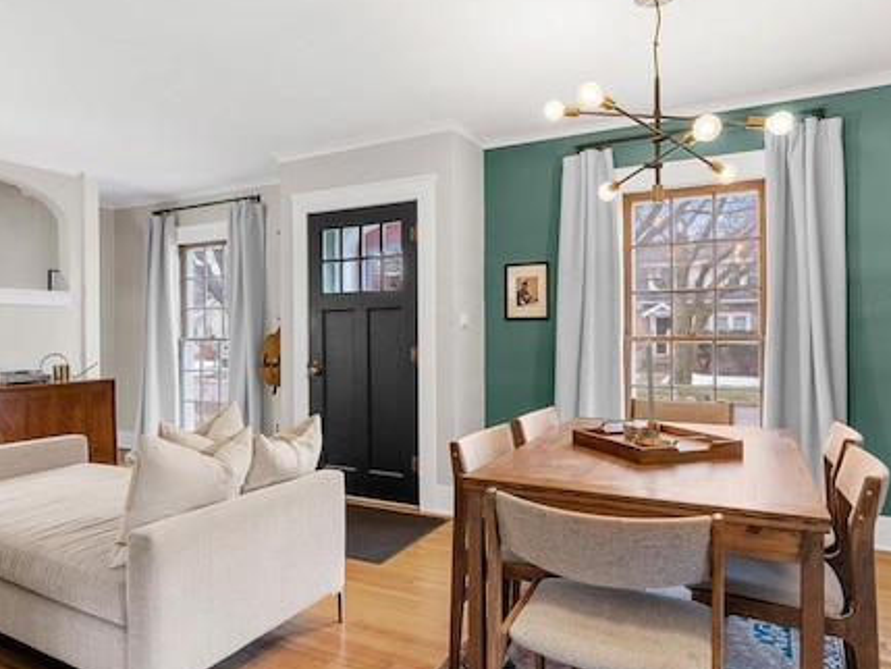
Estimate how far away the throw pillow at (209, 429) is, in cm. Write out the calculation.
Edges: (160, 437), (242, 414)
Physical size: about 36.1 cm
Size in pixels = sqrt((242 - 160)^2 + (437 - 414)^2) = 85 px
Focal length: about 620 px
Depth = focal length * physical size / size in pixels = 620 * 36.1 / 85 = 263.3 cm
